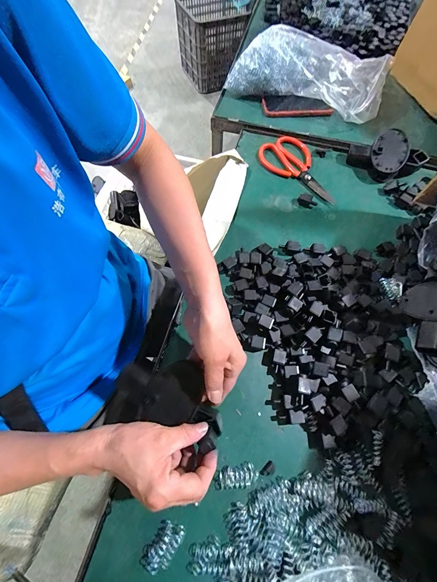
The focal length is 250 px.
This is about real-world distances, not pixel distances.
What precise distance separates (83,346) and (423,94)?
2.901ft

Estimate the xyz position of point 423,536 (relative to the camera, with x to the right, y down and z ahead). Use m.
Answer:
(0.227, 0.271, 0.284)

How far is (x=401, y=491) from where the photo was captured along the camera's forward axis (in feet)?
1.01

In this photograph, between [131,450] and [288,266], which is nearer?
[131,450]

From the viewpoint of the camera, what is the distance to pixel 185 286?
29.9 cm

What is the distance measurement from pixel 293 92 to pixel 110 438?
2.389 feet

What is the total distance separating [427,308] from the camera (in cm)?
36.4

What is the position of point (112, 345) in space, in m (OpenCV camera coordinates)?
(-0.165, 0.084, 0.397)

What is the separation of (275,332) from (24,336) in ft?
0.99

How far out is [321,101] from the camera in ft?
1.79

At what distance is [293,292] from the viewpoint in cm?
38.4

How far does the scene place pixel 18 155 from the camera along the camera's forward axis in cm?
19.3

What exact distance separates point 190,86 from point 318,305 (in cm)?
193.3

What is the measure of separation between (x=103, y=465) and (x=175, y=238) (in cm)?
24.7

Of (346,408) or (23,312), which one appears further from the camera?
(346,408)

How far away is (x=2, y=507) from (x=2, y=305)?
1.388 ft

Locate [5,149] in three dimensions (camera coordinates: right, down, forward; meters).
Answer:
(-0.156, -0.104, 0.185)

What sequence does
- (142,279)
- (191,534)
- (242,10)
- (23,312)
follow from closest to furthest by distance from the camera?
(23,312) → (191,534) → (142,279) → (242,10)

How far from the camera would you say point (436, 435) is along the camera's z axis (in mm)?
320

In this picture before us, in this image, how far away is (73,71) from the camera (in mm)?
208

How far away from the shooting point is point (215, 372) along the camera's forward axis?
27.5cm

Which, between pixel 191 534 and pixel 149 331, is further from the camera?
pixel 149 331

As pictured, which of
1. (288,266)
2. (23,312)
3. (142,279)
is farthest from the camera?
(142,279)
